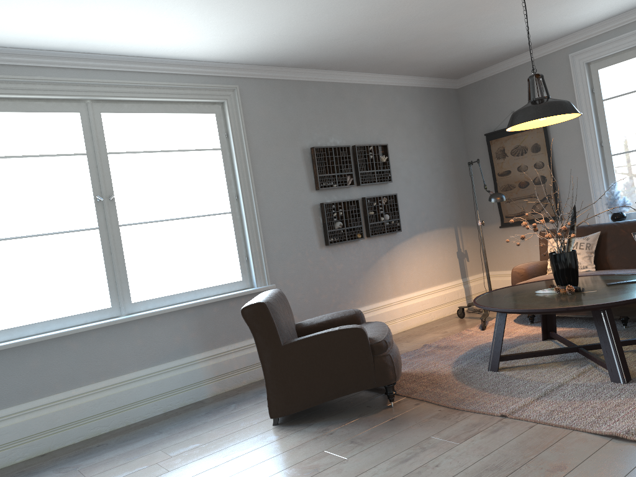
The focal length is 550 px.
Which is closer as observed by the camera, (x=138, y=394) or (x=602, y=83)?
(x=138, y=394)

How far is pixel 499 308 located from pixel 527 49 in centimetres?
354

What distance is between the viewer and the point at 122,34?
3822 mm

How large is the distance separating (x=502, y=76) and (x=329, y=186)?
2598mm

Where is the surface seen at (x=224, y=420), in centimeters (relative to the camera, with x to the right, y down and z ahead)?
(-64, 126, 375)

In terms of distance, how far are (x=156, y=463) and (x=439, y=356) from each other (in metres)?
2.32

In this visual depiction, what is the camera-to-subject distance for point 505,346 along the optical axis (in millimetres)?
4365

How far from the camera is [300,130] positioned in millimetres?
5286

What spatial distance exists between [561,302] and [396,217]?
102 inches

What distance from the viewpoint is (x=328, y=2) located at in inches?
152

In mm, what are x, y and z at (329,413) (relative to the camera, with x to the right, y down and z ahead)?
(74, 1149, 3548)

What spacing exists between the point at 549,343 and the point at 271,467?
2.55 metres

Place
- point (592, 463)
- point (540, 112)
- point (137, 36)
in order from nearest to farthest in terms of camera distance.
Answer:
point (592, 463) → point (540, 112) → point (137, 36)

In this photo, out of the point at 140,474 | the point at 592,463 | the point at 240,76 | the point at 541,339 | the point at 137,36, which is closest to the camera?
the point at 592,463

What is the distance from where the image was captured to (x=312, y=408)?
146 inches

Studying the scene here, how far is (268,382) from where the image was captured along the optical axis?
3.45m

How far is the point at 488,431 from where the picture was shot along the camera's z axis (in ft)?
9.37

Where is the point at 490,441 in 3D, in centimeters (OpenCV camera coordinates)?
(86, 102, 273)

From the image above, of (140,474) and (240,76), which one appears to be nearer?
(140,474)

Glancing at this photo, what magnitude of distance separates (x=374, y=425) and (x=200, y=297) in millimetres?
1953

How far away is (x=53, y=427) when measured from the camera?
371 cm

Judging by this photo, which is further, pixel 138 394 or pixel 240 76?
pixel 240 76

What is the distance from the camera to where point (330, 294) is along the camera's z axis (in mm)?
5304
